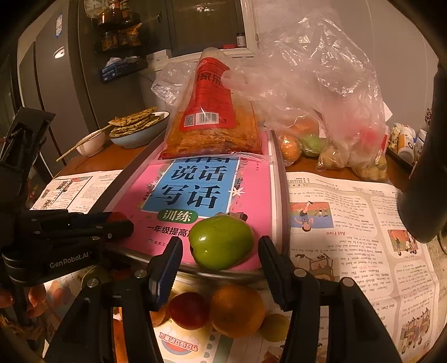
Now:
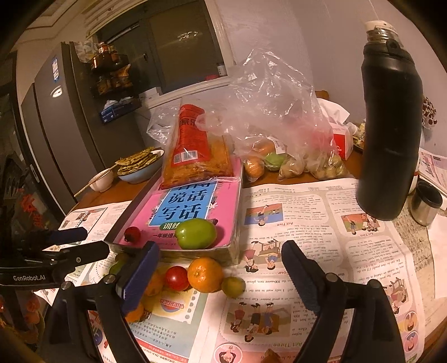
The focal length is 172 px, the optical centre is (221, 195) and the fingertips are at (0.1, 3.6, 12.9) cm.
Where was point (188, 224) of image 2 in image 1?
[214, 228]
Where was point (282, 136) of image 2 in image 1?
[332, 117]
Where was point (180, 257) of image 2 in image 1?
[194, 277]
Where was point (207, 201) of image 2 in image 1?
[229, 183]
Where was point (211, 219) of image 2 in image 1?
[237, 213]
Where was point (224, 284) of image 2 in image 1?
[267, 327]
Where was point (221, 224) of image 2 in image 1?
[253, 222]
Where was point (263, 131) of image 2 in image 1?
[306, 106]
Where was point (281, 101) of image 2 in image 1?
[340, 75]
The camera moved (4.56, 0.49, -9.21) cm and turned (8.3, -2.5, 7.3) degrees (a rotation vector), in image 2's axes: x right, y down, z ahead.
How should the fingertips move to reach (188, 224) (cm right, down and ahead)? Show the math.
In image 1: (214, 228)
Lens distortion: small
With the camera's turn undone = (214, 228) rotated by (-8.3, 2.5, -7.3) degrees = (227, 255)
Parallax in x = 227 - 188 = 39 px
Pixels from centre = 227 - 221 = 6 px
Depth = (focal length · move right - pixels from centre · move ahead) / parallax = (172 · 4.56 - 6 · (-9.21)) / 39 = (784.32 - (-55.26)) / 39 = 839.58 / 39 = 21.5 cm
Right of the camera ≈ -4.3 cm
Down from the camera ≈ 3.8 cm
Offset = (right, down, depth) - fingertips = (-4.3, 3.8, 21.5) - (0.1, 3.6, 12.9) = (-4.4, 0.2, 8.6) cm
Is that point where the fingertips would close? no
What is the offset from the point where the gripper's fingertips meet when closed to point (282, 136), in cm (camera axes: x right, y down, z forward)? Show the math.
In image 1: (332, 117)
Lens distortion: too large to triangulate
Depth by eye ≈ 29.4 cm
Right of the camera ≈ 11.3 cm
Down from the camera ≈ -11.0 cm
Offset = (right, down, depth) - fingertips = (11.3, -11.0, 29.4) - (0.1, 3.6, 12.9) = (11.2, -14.6, 16.5) cm
Is that point where the fingertips would close? no
